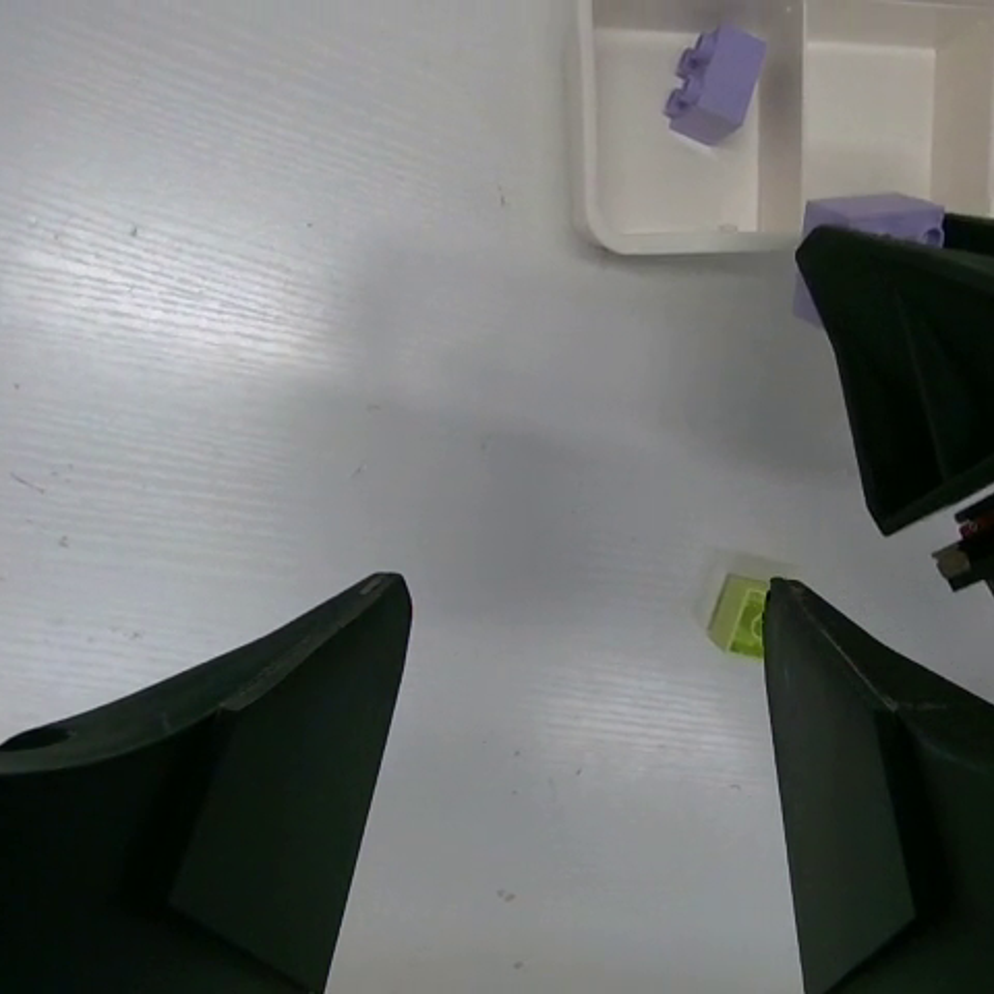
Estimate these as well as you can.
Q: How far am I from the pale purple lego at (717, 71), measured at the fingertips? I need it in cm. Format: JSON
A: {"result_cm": 23.3}
